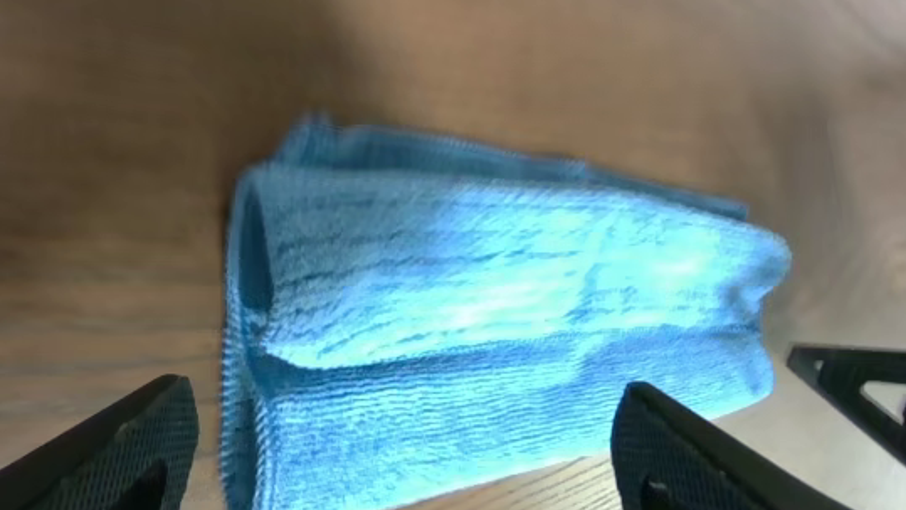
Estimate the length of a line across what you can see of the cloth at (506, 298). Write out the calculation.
Real span ≈ 12.4 cm
Endpoints: (500, 476), (512, 153)
Span in pixels = √((512 - 500)² + (476 - 153)²) = 323 px
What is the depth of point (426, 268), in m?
0.167
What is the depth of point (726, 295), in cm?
29.3
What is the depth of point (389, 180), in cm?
16.3
